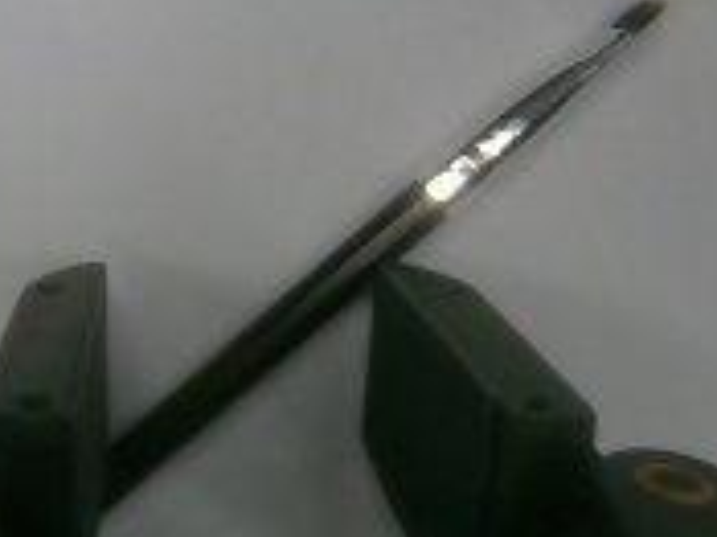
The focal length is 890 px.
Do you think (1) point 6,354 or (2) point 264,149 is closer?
(1) point 6,354

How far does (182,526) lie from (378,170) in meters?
0.052

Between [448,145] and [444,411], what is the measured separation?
46 millimetres

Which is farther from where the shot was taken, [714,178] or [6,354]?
[714,178]

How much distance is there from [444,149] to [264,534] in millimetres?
54

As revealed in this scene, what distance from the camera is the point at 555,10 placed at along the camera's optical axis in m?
0.121

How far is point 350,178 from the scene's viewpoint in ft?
0.380

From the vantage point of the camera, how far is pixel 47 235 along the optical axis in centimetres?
10.8

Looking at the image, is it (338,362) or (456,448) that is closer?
(456,448)

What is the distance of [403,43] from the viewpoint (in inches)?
4.62

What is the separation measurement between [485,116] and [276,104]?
26 millimetres

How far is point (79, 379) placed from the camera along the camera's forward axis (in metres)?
0.073

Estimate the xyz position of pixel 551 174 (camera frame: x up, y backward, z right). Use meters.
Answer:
(0.012, -0.121, 0.023)

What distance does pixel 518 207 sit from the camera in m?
0.120

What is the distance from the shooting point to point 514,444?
0.238 feet

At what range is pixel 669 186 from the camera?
124 mm

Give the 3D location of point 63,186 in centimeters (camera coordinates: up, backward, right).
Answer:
(1.1, -10.9, -3.7)

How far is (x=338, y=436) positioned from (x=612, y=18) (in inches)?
2.49

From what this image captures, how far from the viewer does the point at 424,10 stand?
118mm

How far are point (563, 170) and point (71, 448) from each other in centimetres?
7.6

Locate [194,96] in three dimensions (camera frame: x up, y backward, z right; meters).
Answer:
(0.022, -0.112, -0.021)
